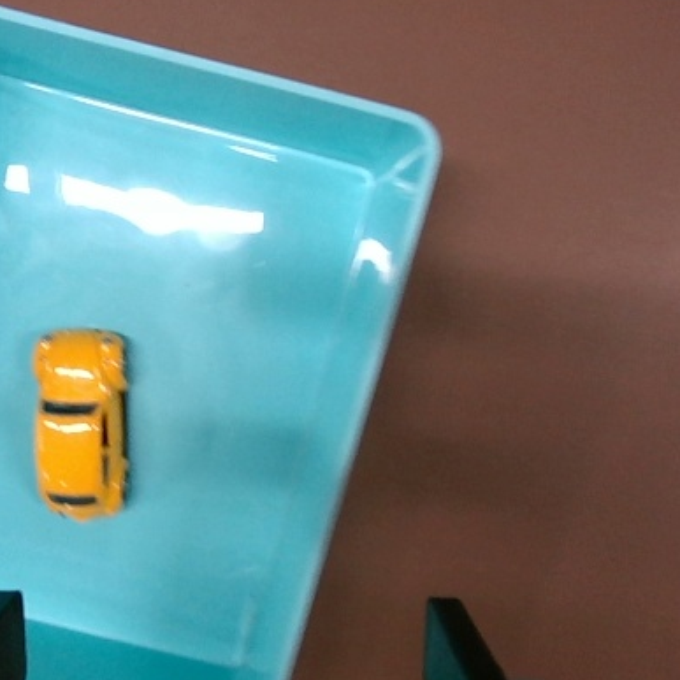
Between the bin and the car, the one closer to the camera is the bin.
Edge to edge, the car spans 4.7cm.
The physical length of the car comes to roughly 10.3cm.
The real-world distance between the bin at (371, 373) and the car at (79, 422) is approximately 15.5cm.
